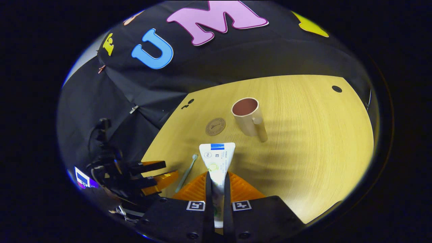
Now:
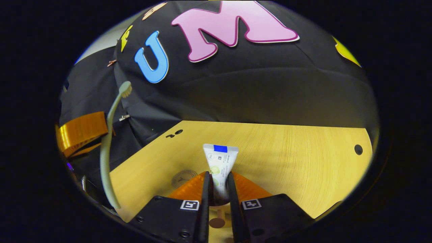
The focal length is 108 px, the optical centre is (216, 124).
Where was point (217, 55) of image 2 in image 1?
[214, 39]
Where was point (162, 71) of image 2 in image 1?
[168, 57]
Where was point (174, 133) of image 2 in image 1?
[187, 103]
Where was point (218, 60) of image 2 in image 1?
[215, 42]
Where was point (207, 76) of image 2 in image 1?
[208, 53]
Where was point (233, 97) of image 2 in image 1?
[231, 64]
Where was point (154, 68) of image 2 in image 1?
[158, 56]
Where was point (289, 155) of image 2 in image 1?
[279, 92]
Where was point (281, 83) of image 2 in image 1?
[261, 50]
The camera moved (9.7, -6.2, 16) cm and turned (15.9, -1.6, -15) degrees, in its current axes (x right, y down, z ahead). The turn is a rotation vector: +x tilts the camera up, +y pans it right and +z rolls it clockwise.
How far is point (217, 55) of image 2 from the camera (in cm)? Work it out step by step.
Match in image 1: (214, 39)
Lens distortion: too large to triangulate
Depth by eye ≈ 27.7 cm
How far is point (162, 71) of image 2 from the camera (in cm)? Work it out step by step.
Match in image 1: (168, 57)
Lens distortion: too large to triangulate
Depth by eye ≈ 42.2 cm
